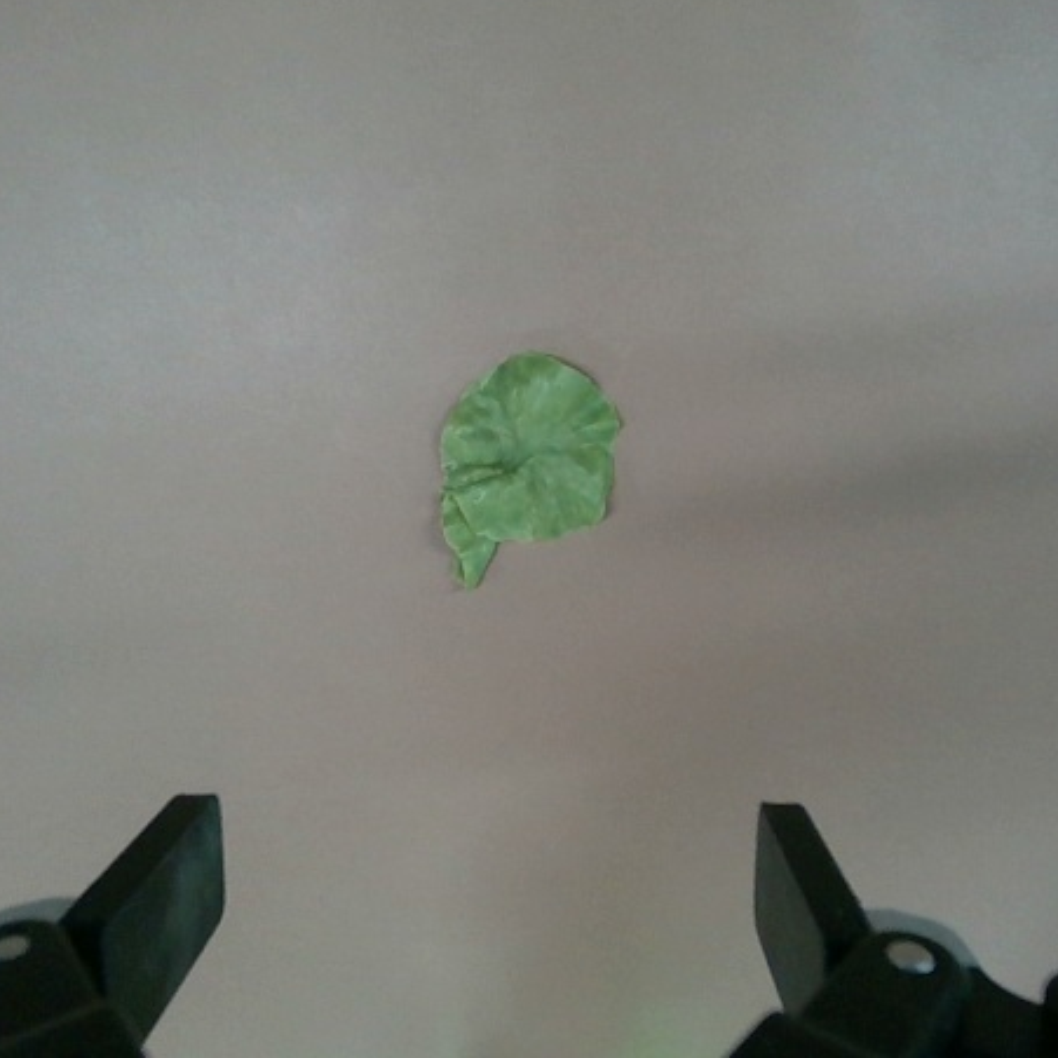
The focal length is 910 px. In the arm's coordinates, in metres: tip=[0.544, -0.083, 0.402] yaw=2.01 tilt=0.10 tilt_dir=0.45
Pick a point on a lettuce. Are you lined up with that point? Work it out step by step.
Lettuce: pixel (531, 463)
Spot straight below the gripper: (530, 491)
Gap right in the image: about 0.001 m
Gap up in the image: about 0.016 m
Image right, in the arm's axes = (cos(yaw), sin(yaw)) = (cos(2.01), sin(2.01)) = (-0.425, 0.905)
Image up, in the arm's axes = (-sin(yaw), cos(yaw)) = (-0.905, -0.425)
Move = gap right * image right + gap up * image up = 0.001 * (-0.425, 0.905) + 0.016 * (-0.905, -0.425) = (-0.015, -0.006) m
Target = tip + move = (0.544, -0.083) + (-0.015, -0.006) = (0.529, -0.089) m
Distance to move = sqrt((-0.015)^2 + (-0.006)^2) = 0.016 m
Lined up (within 0.02 m)? 0.016 < 0.02, so yes
